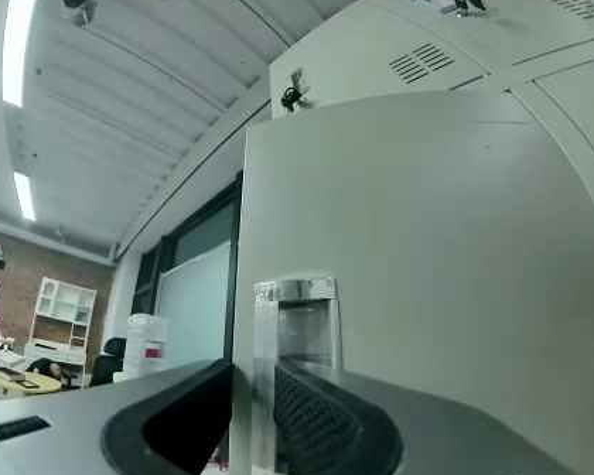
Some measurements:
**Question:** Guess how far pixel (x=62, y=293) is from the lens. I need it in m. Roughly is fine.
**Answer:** about 2.21 m

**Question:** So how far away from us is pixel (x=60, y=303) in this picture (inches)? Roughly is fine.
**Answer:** about 83 in

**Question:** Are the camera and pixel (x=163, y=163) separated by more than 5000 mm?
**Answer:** no

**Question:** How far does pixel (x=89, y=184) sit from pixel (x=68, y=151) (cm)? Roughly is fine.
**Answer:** about 54 cm

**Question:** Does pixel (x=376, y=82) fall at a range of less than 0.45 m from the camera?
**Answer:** yes

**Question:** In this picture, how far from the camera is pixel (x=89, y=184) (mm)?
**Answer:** about 1835 mm

